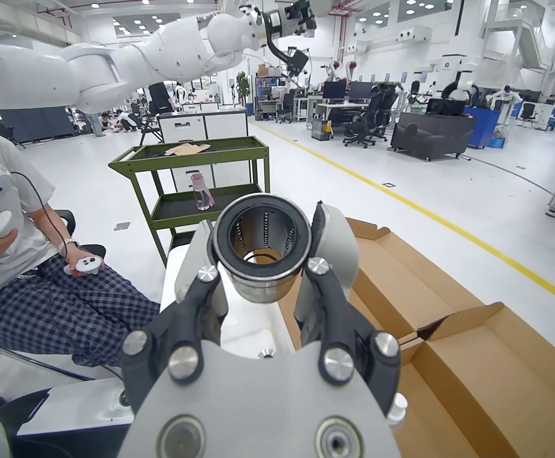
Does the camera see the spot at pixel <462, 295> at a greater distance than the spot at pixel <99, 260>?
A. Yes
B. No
B
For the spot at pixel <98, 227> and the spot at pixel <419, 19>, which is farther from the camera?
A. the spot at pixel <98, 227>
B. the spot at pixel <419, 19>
B
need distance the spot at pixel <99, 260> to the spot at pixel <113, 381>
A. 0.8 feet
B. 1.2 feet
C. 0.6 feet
B
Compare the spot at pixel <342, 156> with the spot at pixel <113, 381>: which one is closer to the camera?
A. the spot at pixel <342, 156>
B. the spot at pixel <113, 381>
B
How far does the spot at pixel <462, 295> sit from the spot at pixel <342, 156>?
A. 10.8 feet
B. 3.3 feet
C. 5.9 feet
A
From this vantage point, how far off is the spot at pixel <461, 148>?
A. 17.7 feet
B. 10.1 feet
B
